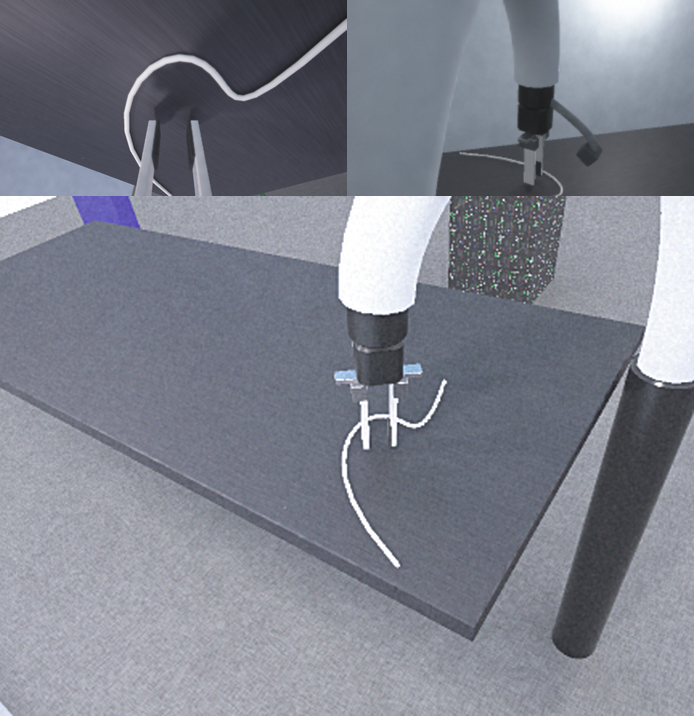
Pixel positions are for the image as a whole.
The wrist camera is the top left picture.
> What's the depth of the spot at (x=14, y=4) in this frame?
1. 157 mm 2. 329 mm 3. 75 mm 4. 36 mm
3
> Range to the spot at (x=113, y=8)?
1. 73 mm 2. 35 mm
1
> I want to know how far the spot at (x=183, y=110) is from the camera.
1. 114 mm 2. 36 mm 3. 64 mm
1
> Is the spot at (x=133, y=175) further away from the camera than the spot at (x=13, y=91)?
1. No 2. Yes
2
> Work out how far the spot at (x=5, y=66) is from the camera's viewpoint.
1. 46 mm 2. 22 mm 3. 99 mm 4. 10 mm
3
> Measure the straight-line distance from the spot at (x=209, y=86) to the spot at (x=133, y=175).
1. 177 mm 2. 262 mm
1
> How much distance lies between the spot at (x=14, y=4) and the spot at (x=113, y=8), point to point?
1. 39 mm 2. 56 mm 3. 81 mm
2
